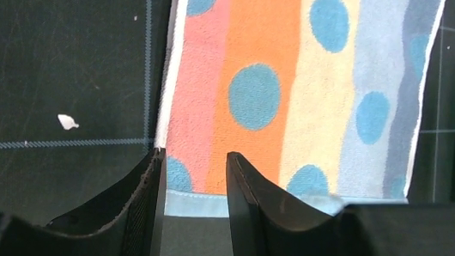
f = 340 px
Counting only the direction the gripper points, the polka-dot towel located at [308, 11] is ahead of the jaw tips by 15 centimetres.
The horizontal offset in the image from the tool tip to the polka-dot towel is 9 centimetres right.
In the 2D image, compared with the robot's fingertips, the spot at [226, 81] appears higher.
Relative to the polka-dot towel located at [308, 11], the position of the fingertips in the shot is lower.
